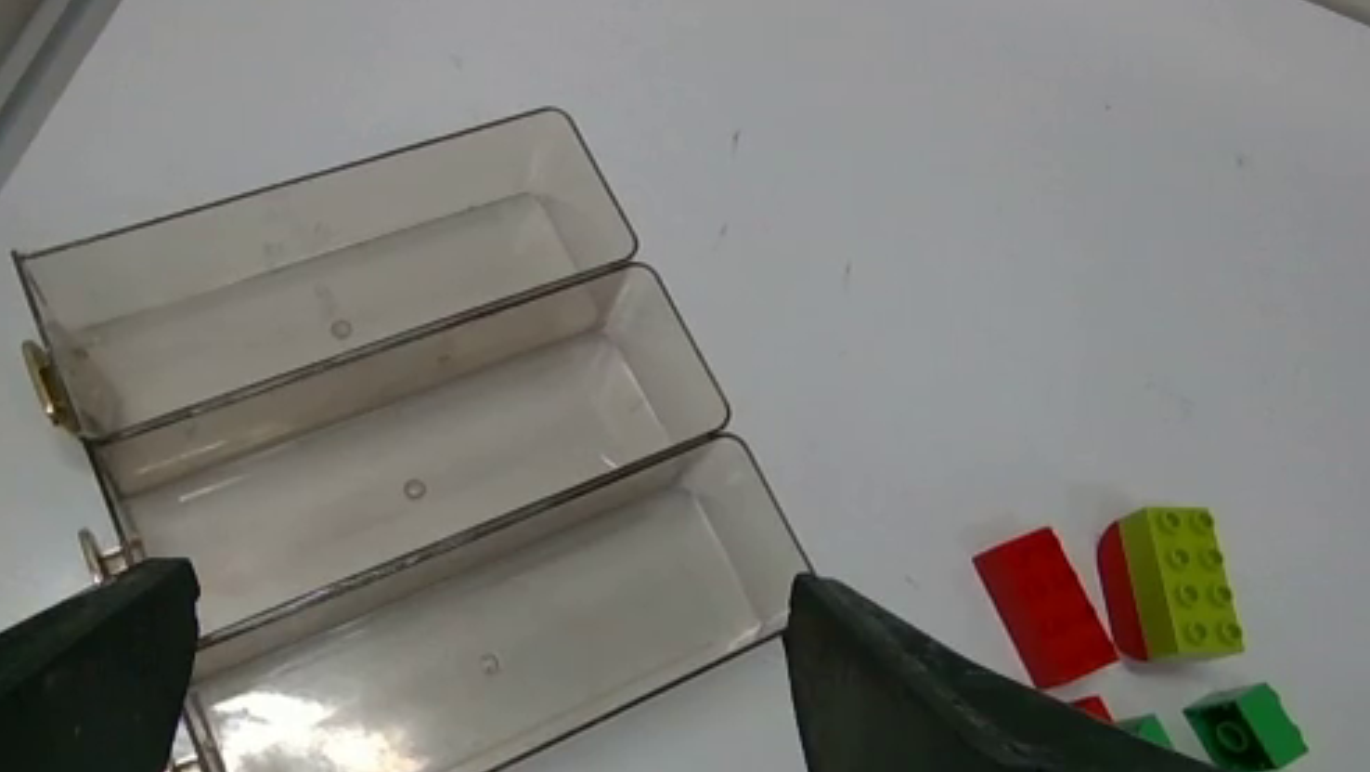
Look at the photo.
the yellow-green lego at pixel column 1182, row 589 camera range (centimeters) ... 45
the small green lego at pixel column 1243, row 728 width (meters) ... 0.04
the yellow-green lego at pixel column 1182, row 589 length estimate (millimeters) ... 64
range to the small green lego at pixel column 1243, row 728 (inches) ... 18
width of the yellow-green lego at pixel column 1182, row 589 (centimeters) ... 4
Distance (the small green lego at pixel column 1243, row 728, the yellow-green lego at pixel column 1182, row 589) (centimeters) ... 6
